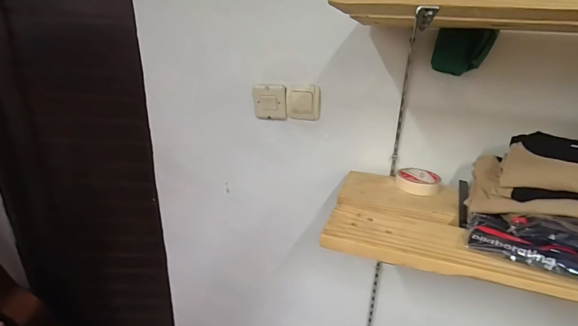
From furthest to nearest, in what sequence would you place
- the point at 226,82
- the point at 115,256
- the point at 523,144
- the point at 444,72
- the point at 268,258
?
the point at 115,256, the point at 226,82, the point at 268,258, the point at 444,72, the point at 523,144

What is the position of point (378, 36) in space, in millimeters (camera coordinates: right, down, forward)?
(183, -256, 634)

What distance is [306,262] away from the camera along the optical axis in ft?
3.262

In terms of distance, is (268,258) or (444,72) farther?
(268,258)

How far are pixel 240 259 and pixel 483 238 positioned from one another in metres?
0.775

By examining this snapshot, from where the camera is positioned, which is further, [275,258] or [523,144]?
[275,258]

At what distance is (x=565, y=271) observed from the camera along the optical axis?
37.7 centimetres

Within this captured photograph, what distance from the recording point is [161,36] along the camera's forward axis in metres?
0.920

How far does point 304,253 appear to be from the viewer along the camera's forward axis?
975 millimetres

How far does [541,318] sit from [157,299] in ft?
5.465

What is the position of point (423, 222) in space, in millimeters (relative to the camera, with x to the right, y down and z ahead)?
(222, 97, 507)

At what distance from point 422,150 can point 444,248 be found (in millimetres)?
294

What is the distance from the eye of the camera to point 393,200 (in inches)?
23.19

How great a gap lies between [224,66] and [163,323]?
1.469m

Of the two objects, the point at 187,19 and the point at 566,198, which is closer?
the point at 566,198

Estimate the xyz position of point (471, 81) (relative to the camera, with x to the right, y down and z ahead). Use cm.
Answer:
(36.2, -16.2, 60.7)

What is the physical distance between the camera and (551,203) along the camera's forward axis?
0.445 metres

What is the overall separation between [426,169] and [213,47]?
2.538 feet

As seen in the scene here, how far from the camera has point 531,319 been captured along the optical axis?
760 millimetres

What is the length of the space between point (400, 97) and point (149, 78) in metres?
0.676

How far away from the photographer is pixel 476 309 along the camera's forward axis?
84.0 centimetres

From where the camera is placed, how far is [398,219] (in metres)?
0.511

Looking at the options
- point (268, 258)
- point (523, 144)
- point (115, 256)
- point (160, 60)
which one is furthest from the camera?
point (115, 256)
